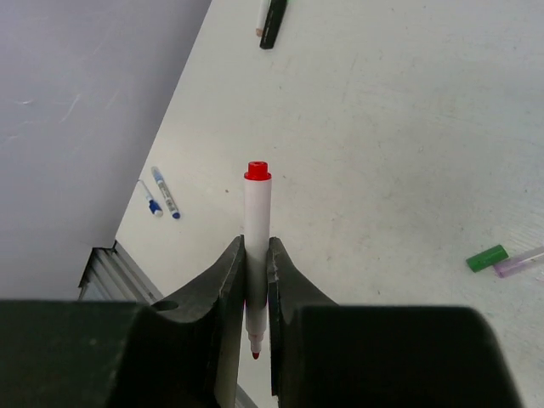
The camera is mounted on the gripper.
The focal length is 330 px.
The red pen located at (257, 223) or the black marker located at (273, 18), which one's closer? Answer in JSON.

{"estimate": "red pen"}

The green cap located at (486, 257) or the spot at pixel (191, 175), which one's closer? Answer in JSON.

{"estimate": "green cap located at (486, 257)"}

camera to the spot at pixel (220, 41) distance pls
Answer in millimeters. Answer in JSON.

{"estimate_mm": 585}

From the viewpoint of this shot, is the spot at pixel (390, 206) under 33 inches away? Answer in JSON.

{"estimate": true}

